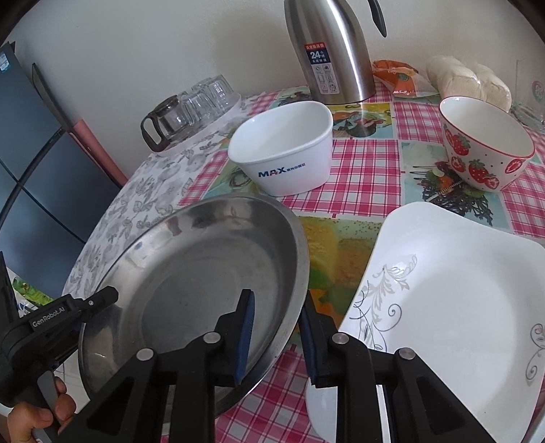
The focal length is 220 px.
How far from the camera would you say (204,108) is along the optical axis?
1.430 feet

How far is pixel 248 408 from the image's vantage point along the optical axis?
4.55 inches

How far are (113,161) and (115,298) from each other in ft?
4.692

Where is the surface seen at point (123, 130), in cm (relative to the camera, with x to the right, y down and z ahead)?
(-74.4, -47.6, 87.1)

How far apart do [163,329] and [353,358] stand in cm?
16.0

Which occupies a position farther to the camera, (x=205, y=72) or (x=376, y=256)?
(x=205, y=72)

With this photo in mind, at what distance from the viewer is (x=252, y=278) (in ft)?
0.538

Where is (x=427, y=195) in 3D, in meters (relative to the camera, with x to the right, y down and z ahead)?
(0.144, -0.027, 0.170)

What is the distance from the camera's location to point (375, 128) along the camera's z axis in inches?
10.13

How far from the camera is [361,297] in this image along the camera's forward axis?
0.121 metres

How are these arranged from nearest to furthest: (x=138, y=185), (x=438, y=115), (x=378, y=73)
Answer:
(x=438, y=115)
(x=378, y=73)
(x=138, y=185)

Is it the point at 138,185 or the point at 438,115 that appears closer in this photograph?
the point at 438,115

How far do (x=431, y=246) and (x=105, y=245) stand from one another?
503 mm

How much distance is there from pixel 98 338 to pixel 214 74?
665 mm

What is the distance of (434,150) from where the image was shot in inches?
7.76

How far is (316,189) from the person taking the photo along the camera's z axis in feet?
0.745

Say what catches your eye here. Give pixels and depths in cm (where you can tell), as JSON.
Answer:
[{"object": "dark cabinet", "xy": [34, 163]}, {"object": "orange packet", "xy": [396, 76], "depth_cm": 26.6}, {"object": "white square plate", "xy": [450, 308], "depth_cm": 10.5}, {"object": "steel thermos jug", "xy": [330, 44]}, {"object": "white square bowl", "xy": [283, 152]}, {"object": "strawberry bowl", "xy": [486, 152]}]

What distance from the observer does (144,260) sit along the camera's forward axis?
0.209 metres
